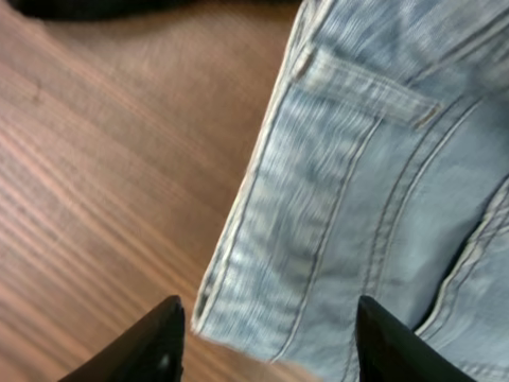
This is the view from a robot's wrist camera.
Q1. is the gripper right of the denim
True or false?
A1. false

Q2. I want to know how far the denim is from the camera. Use millimetres.
A2. 184

